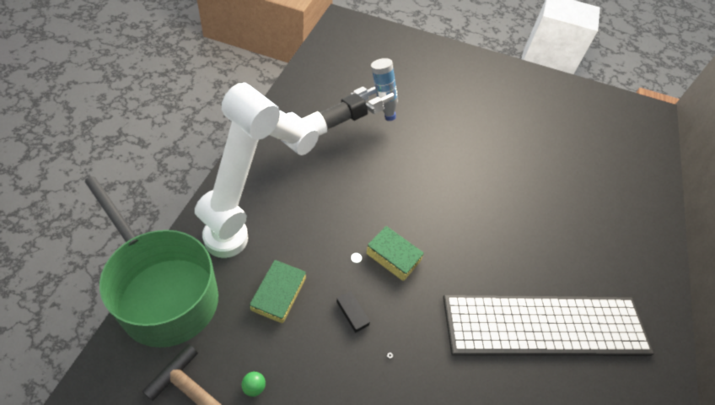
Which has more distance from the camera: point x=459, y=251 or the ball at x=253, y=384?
Point x=459, y=251
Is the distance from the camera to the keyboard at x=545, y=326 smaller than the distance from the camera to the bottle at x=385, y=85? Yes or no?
Yes
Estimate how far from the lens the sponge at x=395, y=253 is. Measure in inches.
43.2 in
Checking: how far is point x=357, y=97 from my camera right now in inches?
48.8 in
